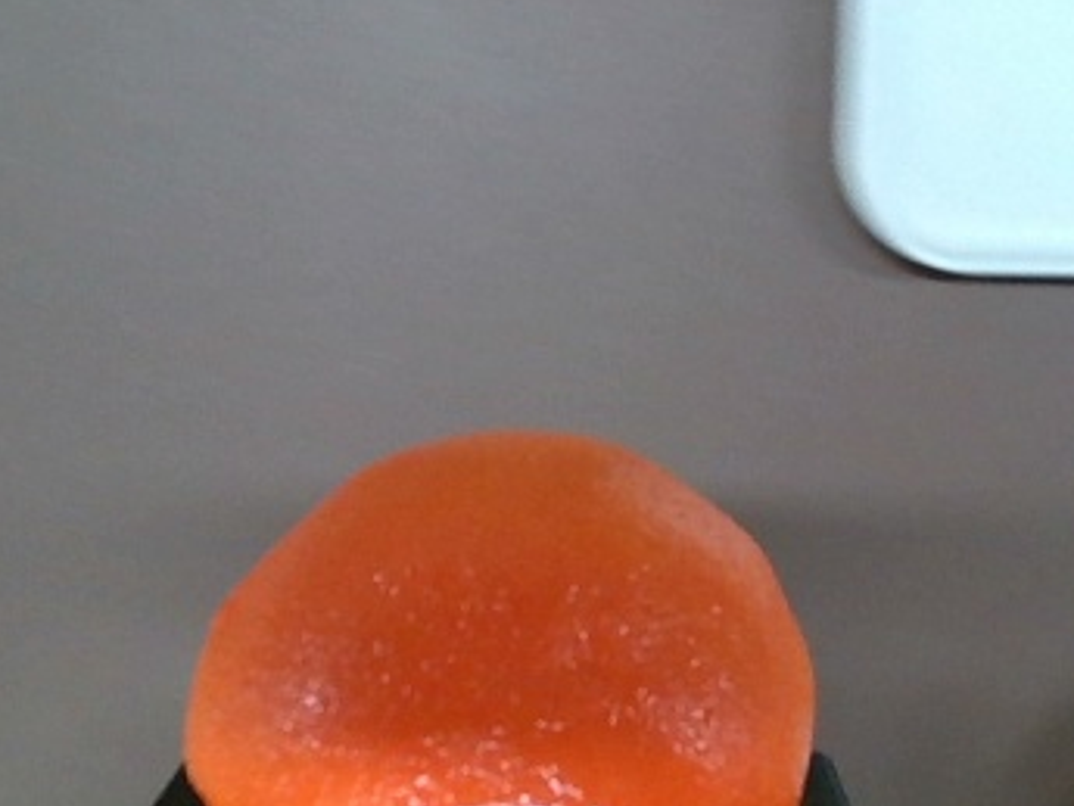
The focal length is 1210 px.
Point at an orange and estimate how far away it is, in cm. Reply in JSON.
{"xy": [499, 717], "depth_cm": 12.8}
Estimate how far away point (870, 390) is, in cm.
33.3
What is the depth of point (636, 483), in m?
0.155
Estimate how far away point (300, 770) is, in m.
0.129
